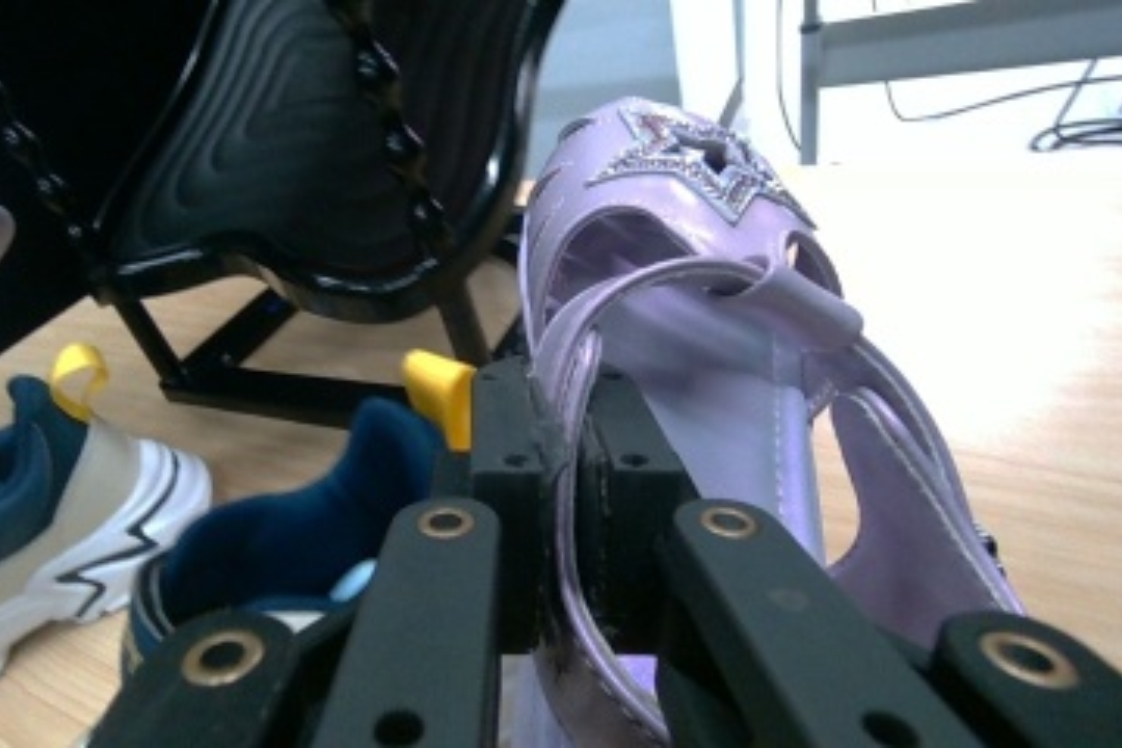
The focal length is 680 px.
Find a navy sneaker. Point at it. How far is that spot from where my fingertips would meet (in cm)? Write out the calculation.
Where the fingertips would meet: pixel (540, 425), depth ≈ 11.2 cm
Navy sneaker: pixel (275, 553), depth ≈ 21.7 cm
Ahead = object depth - fingertip depth = 21.7 - 11.2 = 10.5 cm
Right of the fingertips ≈ -7.7 cm
Down from the fingertips ≈ 4.9 cm
Straight-line distance = √(ahead² + right² + down²) = √(10.5² + (-7.7)² + 4.9²) = 13.9 cm
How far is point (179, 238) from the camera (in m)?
0.372
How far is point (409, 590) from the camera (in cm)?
6.2
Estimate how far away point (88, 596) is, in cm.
30.4
